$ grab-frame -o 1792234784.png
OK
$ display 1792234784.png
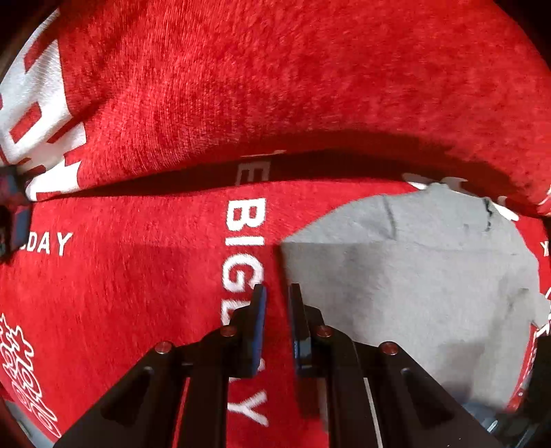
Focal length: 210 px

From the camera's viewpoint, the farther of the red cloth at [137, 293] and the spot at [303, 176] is the spot at [303, 176].
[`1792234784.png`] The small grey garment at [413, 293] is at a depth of 140 millimetres.
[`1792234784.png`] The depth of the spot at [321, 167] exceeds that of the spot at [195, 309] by 38 millimetres.
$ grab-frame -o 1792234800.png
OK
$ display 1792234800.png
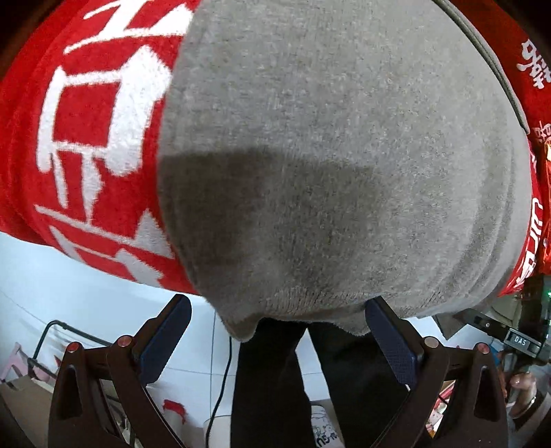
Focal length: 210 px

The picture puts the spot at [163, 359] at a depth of 71 millimetres.
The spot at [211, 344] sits 585 millimetres from the camera.
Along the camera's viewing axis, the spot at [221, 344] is 593 millimetres out.
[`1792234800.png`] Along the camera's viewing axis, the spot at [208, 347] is 583 millimetres out.
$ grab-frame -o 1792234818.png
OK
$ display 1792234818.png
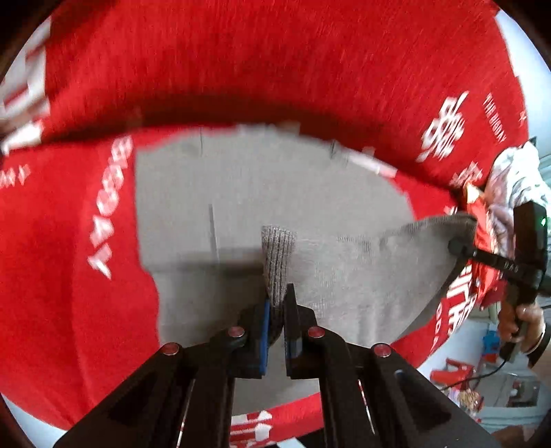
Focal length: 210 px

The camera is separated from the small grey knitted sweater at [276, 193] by 257 millimetres.
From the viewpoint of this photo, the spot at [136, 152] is 200 millimetres away.
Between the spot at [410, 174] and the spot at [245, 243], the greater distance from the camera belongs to the spot at [410, 174].
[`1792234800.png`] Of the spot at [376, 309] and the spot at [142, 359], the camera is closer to the spot at [142, 359].
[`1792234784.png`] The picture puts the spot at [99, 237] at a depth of 141 millimetres.
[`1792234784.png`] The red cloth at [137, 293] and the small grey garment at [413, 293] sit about 219 millimetres from each other.
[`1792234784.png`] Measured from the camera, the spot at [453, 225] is 169 millimetres away.
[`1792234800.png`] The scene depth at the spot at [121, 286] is 569 millimetres.
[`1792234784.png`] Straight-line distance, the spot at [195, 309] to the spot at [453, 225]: 257 millimetres.
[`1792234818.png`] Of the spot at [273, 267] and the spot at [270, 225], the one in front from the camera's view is the spot at [273, 267].
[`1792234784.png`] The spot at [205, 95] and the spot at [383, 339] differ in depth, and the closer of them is the spot at [205, 95].
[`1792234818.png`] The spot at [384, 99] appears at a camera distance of 252 millimetres.
